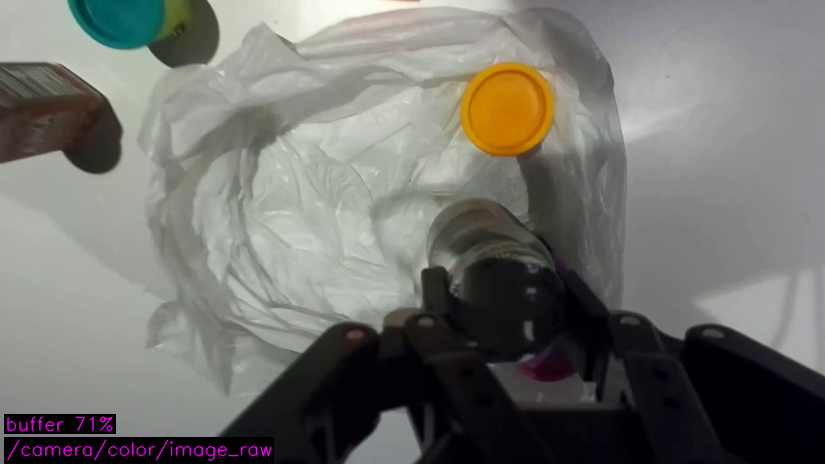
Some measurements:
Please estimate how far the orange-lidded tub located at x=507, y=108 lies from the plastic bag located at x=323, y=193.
Approximately 5.7 in

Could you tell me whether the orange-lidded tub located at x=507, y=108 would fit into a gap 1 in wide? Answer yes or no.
No

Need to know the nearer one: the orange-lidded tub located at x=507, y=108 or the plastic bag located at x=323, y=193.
The orange-lidded tub

